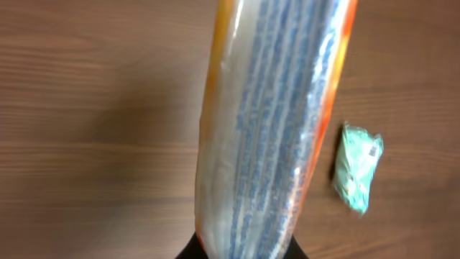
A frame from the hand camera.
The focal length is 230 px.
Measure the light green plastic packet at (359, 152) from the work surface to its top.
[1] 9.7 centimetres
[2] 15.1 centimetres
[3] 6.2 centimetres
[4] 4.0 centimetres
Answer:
4
